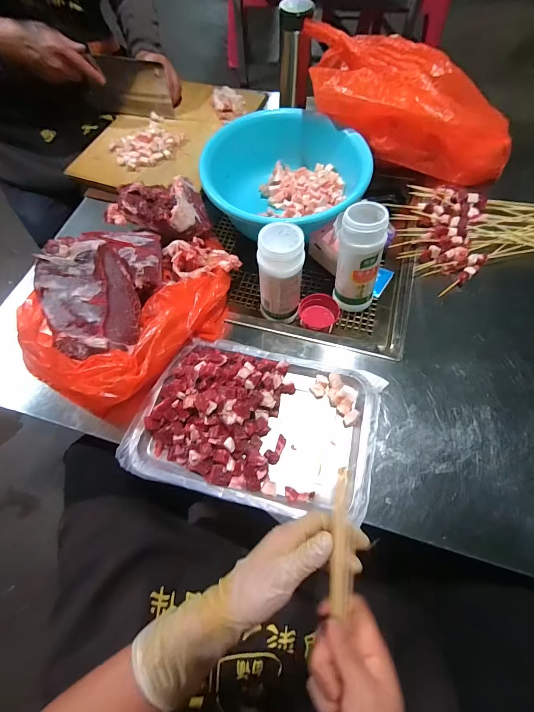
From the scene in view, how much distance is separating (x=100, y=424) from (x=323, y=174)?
589mm

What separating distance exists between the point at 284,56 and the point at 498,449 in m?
0.81

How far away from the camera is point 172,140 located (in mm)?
679

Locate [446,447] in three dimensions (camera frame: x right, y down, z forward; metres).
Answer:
(0.238, 0.121, 0.425)

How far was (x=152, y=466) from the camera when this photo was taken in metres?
0.42

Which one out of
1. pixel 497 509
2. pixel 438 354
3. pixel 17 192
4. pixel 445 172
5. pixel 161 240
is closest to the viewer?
pixel 497 509

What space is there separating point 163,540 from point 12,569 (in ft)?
2.83

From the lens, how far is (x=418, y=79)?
54.1 cm

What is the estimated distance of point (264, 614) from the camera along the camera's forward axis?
252 mm

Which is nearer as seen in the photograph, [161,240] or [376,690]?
[376,690]

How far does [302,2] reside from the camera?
580 millimetres

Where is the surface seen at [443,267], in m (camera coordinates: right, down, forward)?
(0.296, -0.149, 0.538)

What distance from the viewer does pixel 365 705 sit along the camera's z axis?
24.6 centimetres

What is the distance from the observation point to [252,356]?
476 millimetres

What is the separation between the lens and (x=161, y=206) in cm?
52.2

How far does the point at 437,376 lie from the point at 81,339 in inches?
20.02

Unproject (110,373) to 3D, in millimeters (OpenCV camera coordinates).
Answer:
(-191, 22, 392)

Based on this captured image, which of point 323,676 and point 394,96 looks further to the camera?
point 394,96

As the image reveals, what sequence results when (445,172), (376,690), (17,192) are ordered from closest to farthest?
(376,690)
(445,172)
(17,192)

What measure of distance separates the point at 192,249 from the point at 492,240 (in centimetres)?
50.5

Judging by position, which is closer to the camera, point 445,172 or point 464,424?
point 464,424

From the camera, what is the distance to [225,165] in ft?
1.93

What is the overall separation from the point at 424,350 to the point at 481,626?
34.9 centimetres
